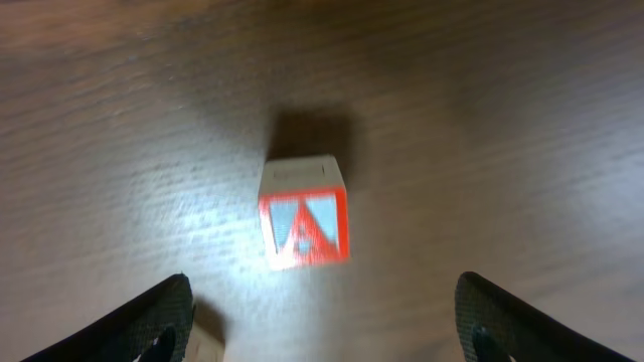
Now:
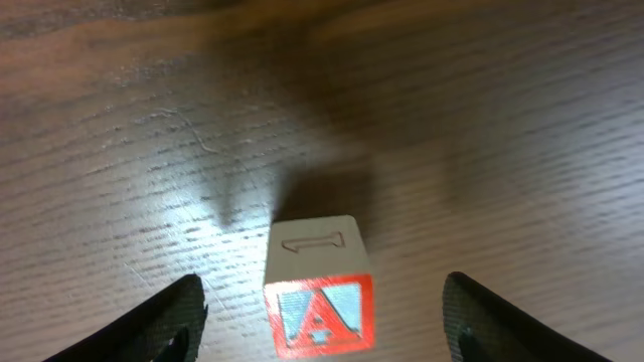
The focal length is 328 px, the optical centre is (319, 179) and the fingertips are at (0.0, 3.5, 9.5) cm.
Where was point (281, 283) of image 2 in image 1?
[272, 196]
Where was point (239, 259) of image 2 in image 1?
[237, 197]
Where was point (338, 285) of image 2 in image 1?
[318, 197]
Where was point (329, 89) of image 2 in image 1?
[313, 45]
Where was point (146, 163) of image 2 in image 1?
[162, 107]
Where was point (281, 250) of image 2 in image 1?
[272, 179]
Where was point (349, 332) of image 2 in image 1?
[328, 243]
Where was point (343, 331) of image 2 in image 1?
[323, 242]
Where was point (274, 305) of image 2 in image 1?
[266, 214]
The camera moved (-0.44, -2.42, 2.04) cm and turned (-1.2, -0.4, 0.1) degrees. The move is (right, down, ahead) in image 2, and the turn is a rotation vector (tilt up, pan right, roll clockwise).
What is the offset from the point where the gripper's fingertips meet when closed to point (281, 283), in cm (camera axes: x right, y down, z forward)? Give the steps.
Same point in image 1: (272, 196)
Lens distortion: small
Corrected for the turn = (272, 196) rotated by (1.2, 0.4, -0.1) degrees = (274, 189)
Shift in y = 189 − 283 = -94 px
Pixels from centre = 189 − 179 = 10 px
Depth = (focal length × move down − pixels from centre × move ahead) ÷ shift = (328 × (-2.42) − 10 × 2.04) ÷ (-94) = (-793.76 − 20.4) ÷ (-94) = -814.16 ÷ (-94) = 8.7 cm
Right of the camera = (x − centre x) × depth ÷ focal length = (281 − 319) × 8.7 ÷ 328 = -1.0 cm
Down from the camera = (y − centre y) × depth ÷ focal length = (283 − 179) × 8.7 ÷ 328 = 2.8 cm
Offset = (right, down, depth) − fingertips = (-1.0, 2.8, 8.7) − (0.0, 3.5, 9.5) = (-1.0, -0.7, -0.8) cm
If I closed now, would that point be between the fingertips? maybe
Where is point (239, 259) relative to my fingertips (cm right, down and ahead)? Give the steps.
Same point in image 1: (237, 197)
Lens distortion: small
Corrected for the turn = (237, 197) rotated by (1.2, 0.4, -0.1) degrees = (240, 190)
Shift in y = 190 − 259 = -69 px
Pixels from centre = 190 − 179 = 11 px
Depth = (focal length × move down − pixels from centre × move ahead) ÷ shift = (328 × (-2.42) − 11 × 2.04) ÷ (-69) = (-793.76 − 22.44) ÷ (-69) = -816.2 ÷ (-69) = 11.8 cm
Right of the camera = (x − centre x) × depth ÷ focal length = (239 − 319) × 11.8 ÷ 328 = -2.9 cm
Down from the camera = (y − centre y) × depth ÷ focal length = (259 − 179) × 11.8 ÷ 328 = 2.9 cm
Offset = (right, down, depth) − fingertips = (-2.9, 2.9, 11.8) − (0.0, 3.5, 9.5) = (-2.9, -0.6, 2.3) cm
If I closed now, would that point be between the fingertips? no
